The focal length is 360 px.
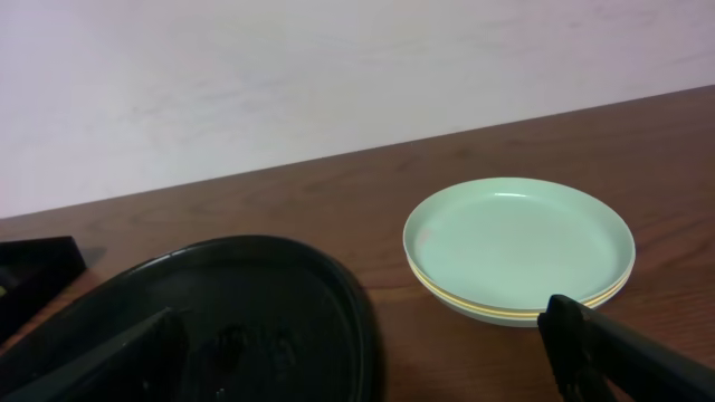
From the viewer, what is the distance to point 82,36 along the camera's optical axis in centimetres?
54.3

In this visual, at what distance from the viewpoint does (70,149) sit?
2.091 feet

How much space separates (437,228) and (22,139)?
2.392 ft

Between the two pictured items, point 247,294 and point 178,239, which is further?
point 178,239

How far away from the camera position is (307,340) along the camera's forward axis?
0.981 ft

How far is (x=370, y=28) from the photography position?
1.723 feet

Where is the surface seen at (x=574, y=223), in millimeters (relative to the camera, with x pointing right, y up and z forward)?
(209, -23, 341)

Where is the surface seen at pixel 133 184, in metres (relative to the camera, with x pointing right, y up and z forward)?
(-0.410, 0.027, 0.670)

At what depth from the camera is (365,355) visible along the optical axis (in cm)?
26.1

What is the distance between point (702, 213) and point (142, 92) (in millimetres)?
730

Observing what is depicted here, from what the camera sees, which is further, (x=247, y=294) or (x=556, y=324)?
(x=247, y=294)

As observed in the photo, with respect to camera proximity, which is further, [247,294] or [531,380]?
[247,294]

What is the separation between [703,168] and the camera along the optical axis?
1.258ft

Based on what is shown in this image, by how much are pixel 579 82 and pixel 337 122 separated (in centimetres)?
38.1

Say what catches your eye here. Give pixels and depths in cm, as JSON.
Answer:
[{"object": "pale yellow rim beneath", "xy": [503, 312], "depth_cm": 26.0}]

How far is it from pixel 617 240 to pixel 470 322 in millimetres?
142

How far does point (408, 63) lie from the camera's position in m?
0.55

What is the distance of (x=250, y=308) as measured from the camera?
0.35m
